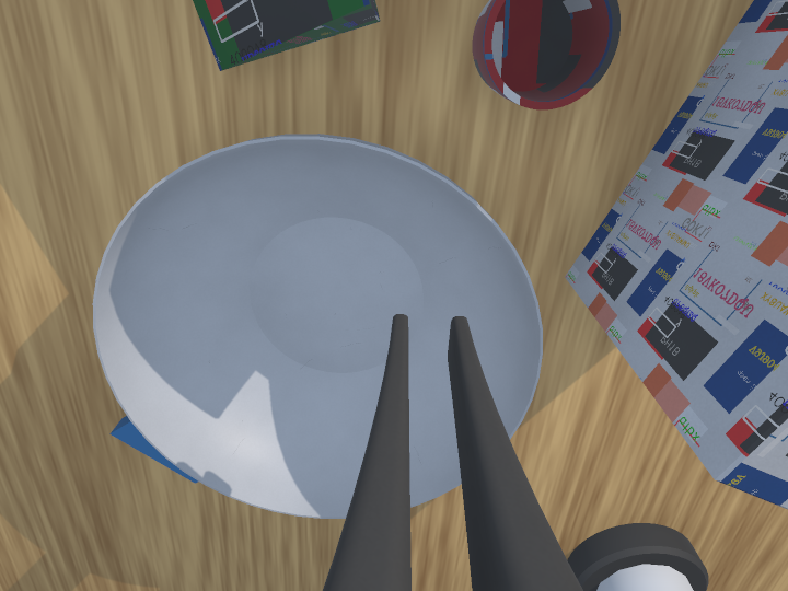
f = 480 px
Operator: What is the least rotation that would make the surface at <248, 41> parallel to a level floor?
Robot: Approximately 46°.
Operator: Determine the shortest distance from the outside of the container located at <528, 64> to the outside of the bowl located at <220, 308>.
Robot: Approximately 1.4 in.
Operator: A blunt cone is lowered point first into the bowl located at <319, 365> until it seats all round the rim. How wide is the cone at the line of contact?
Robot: Approximately 7.0 in.
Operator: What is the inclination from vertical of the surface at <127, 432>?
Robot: Approximately 79°.
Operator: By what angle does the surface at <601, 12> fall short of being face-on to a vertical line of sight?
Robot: Approximately 89°.
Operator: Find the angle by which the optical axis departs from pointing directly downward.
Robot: Approximately 26°.
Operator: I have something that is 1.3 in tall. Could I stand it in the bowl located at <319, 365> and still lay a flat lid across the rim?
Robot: Yes.
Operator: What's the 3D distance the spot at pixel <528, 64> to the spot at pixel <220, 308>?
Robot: Approximately 7.1 in.
